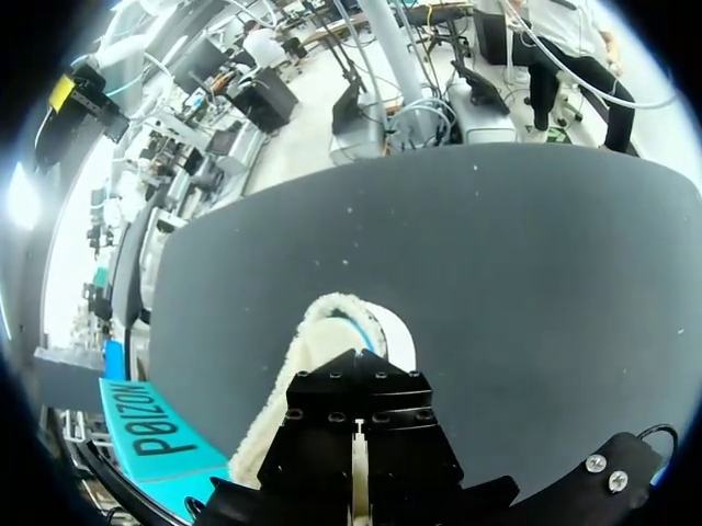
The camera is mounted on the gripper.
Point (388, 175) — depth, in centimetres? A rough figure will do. About 21 cm.
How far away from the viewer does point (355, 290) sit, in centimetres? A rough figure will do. About 19 cm.
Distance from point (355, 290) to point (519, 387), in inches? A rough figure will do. About 6 in.
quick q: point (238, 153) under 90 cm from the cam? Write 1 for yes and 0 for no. 0
